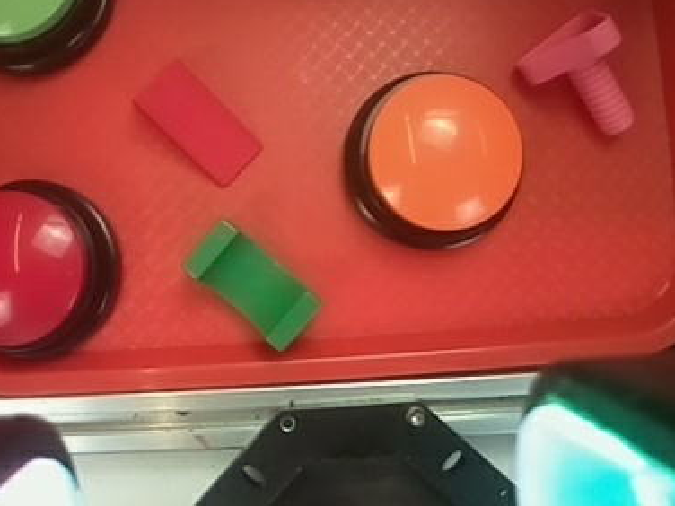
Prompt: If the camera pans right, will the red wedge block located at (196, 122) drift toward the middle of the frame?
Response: no

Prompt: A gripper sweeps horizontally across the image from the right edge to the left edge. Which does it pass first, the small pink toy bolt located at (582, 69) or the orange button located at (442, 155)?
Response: the small pink toy bolt

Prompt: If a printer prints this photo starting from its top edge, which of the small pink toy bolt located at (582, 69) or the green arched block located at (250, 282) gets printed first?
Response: the small pink toy bolt

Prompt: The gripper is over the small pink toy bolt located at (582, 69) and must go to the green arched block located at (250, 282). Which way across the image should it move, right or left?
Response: left

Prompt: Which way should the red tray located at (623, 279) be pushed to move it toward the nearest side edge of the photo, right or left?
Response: right

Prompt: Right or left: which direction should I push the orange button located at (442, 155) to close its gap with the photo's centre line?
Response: left

